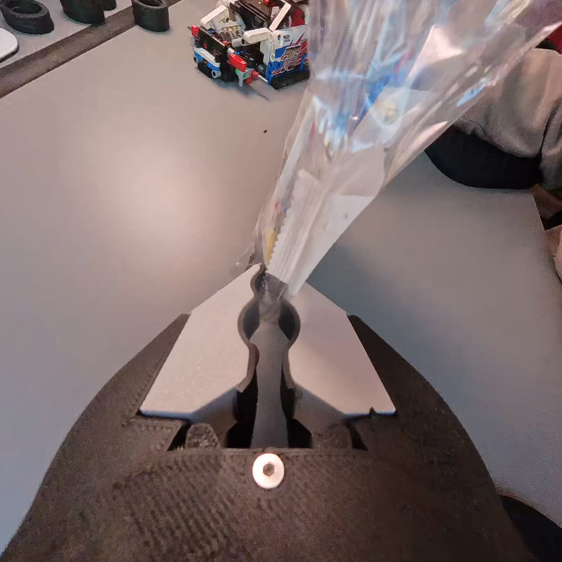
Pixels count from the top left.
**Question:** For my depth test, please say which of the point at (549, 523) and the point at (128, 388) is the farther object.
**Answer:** The point at (549, 523), I'd say.

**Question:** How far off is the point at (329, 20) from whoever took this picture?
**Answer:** The camera is 0.060 m from the point at (329, 20).

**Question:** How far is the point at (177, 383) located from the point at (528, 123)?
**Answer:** I'd say 0.514 m.

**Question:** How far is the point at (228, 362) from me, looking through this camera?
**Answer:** Estimated at 0.076 m.

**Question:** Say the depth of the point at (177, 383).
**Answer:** Around 0.069 m.

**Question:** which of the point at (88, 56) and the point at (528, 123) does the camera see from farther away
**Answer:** That's the point at (528, 123).

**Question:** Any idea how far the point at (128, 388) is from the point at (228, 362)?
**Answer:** About 0.027 m, straight-line.

